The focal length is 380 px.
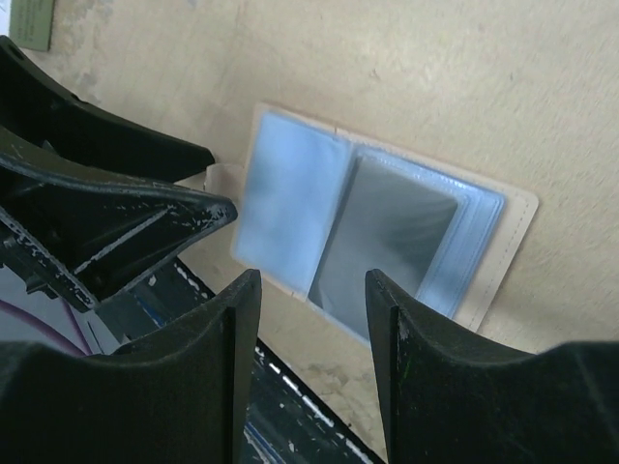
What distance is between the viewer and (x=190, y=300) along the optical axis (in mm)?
300

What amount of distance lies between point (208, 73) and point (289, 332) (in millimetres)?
179

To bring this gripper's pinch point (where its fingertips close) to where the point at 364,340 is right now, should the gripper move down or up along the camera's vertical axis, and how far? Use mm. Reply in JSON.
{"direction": "down", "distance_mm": 41}

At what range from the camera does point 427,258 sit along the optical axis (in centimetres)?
17.5

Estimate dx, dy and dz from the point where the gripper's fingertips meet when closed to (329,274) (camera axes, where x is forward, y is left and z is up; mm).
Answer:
(59, -9, -4)

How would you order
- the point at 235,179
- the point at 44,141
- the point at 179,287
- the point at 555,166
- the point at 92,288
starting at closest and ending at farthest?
the point at 555,166 < the point at 92,288 < the point at 44,141 < the point at 235,179 < the point at 179,287

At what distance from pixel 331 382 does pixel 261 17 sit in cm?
22.2

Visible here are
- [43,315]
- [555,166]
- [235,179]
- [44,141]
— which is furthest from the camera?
[43,315]

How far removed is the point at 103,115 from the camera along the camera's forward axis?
0.682 ft

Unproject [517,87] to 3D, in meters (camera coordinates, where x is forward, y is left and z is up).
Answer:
(0.152, -0.082, 0.061)

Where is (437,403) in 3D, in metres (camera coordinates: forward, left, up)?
(0.062, -0.020, -0.028)

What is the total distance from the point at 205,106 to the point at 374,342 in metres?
0.203

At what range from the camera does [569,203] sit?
14.9cm

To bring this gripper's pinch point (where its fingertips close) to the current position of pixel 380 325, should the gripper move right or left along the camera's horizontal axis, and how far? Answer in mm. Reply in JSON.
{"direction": "right", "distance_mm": 21}

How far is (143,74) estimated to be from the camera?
0.291m

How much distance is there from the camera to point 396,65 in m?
0.179

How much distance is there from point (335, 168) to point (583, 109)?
0.108 m

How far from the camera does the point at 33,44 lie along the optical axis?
35.8 centimetres

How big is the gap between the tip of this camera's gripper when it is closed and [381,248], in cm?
5.1

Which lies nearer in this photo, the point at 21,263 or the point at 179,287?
the point at 21,263

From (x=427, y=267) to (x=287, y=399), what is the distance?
14.2 cm

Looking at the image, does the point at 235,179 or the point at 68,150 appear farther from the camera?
the point at 235,179

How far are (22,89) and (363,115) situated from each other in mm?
169

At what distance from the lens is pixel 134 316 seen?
345 millimetres

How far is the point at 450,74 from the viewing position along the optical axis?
166mm

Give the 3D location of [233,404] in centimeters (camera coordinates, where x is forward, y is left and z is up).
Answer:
(9.8, 2.1, -4.3)

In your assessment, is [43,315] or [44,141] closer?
[44,141]
